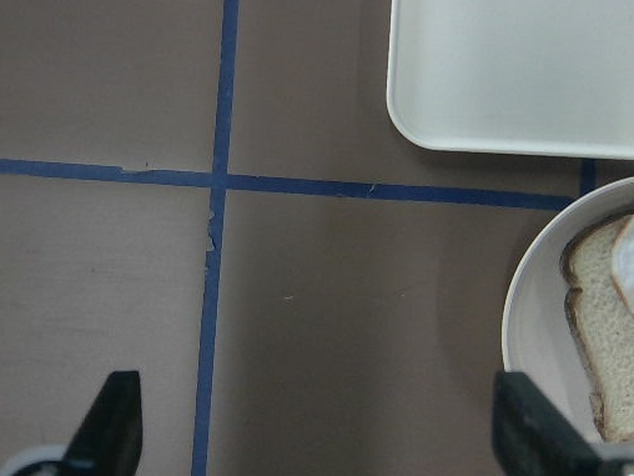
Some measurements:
From the tray at (527, 33) to the bread at (620, 351): what is the 3D move in camera-relative left/right, up/down and forward/back? Use millimeters. -> right 53, then down 202, then back 13
how far and which way, in camera directions (left/right, up/down, forward/back), is the plate at (541, 350) from the tray at (527, 33)? Use millimeters. -> right 9, then down 205, then forward 1
